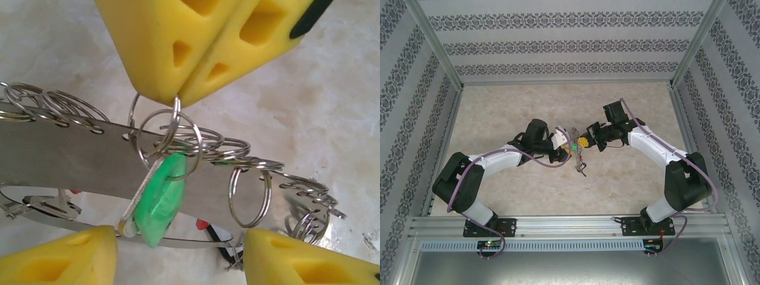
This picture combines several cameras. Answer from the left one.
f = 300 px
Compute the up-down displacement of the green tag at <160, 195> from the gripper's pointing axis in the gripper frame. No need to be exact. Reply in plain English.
The up/down offset of the green tag at <160, 195> from the tool axis, in the end effector's frame, is 2 centimetres up.

